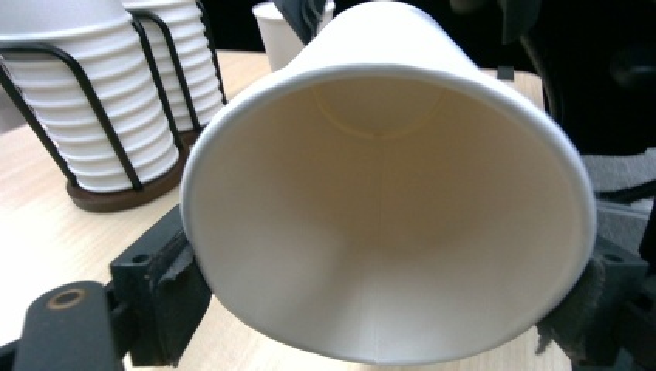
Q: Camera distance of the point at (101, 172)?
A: about 258 mm
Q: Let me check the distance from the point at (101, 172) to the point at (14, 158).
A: about 179 mm
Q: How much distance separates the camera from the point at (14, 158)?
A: about 349 mm
